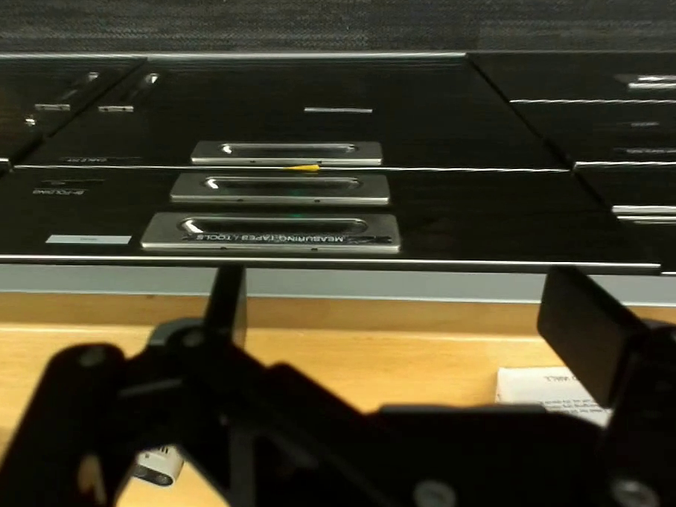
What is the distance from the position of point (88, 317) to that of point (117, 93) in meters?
0.59

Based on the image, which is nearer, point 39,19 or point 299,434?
point 299,434

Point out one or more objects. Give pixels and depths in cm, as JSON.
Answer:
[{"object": "drawer", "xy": [272, 232], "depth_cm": 46.1}]

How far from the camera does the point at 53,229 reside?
1.510ft

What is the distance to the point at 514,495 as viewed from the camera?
0.259 ft

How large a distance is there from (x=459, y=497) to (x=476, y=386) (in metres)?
0.31

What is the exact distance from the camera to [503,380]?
356 millimetres

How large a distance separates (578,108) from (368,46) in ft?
1.93

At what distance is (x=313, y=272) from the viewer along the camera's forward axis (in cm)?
41.4

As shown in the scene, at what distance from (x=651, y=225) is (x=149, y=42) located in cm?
113.0

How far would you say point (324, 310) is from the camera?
0.37m

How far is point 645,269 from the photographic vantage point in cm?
41.9

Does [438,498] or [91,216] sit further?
[91,216]

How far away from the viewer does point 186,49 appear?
4.080ft

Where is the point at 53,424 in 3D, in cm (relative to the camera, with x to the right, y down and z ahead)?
(-4.5, 2.7, 8.4)

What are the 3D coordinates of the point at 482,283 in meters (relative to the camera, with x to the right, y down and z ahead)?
(0.104, 0.022, 0.403)

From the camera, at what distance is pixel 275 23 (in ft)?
3.96

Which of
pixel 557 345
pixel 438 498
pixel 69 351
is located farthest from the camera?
pixel 557 345
